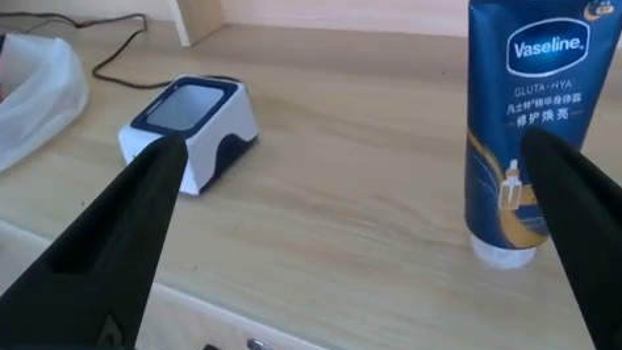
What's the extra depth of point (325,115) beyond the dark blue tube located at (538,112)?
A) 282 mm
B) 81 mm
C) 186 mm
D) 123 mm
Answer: A
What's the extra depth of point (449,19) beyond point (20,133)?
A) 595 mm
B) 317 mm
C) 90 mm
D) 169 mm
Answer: C
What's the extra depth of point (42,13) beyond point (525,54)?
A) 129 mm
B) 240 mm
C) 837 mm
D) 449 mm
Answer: C
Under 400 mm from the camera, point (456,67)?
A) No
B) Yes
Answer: A
